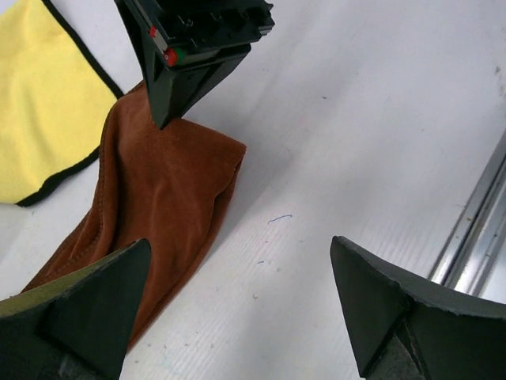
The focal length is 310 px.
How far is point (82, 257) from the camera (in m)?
0.294
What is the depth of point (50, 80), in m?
0.388
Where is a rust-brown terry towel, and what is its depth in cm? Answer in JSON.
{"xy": [164, 191], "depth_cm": 29.2}
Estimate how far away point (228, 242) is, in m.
0.296
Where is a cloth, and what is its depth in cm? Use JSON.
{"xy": [57, 94], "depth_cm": 38.0}
